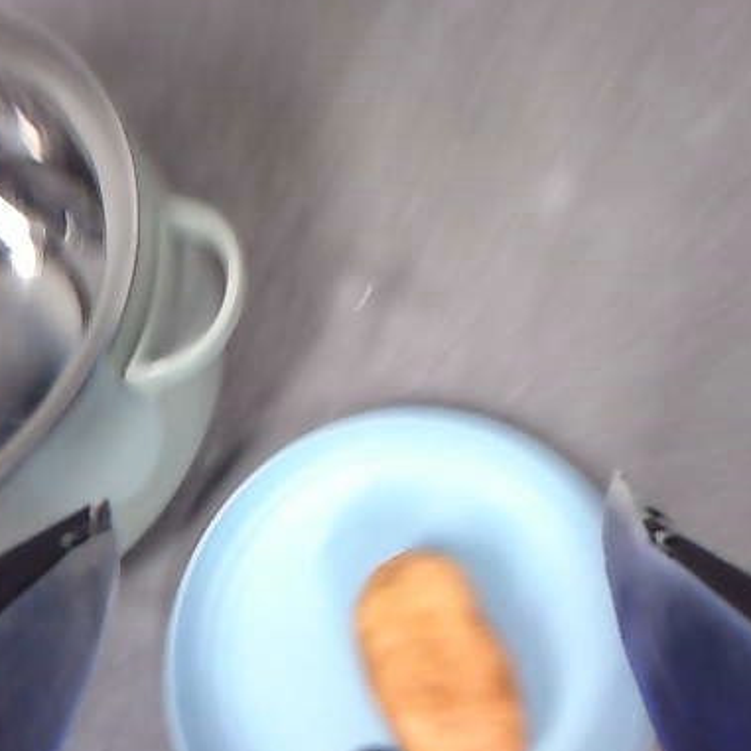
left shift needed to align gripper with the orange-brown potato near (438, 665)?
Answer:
No.
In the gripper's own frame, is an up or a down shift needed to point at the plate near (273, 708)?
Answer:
Go down.
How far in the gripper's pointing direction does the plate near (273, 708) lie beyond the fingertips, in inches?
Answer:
7.3 in along the approach axis.
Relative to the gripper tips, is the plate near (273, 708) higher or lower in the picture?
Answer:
In the picture, the plate near (273, 708) appears lower than the gripper tips.
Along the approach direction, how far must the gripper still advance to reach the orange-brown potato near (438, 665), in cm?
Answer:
I'd say 15.1 cm.
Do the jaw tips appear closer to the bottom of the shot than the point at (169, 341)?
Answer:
Yes.
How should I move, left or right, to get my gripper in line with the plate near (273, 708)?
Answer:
Left, no doubt.
